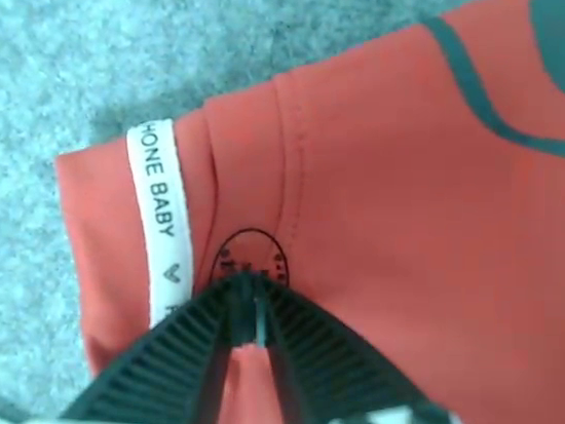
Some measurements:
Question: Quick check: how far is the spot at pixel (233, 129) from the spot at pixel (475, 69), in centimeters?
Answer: 5.7

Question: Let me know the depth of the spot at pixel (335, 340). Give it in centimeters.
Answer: 9.9

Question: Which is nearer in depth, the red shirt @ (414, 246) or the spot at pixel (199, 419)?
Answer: spot at pixel (199, 419)

